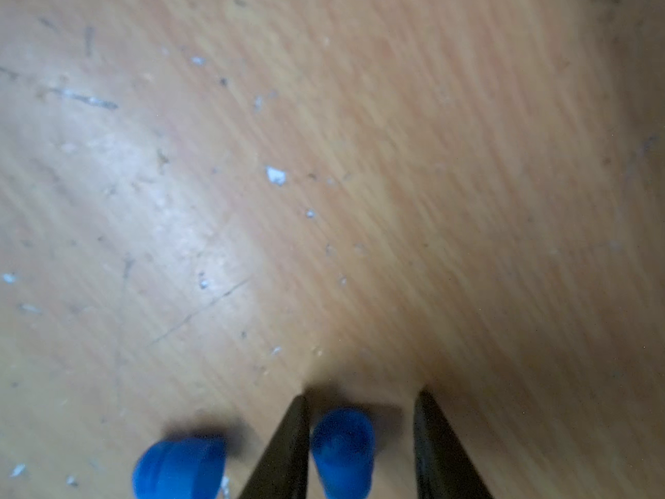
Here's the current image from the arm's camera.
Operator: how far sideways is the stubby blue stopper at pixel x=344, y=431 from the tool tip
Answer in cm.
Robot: 0.3 cm left.
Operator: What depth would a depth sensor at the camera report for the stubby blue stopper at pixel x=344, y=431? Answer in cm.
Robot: Around 8.7 cm.
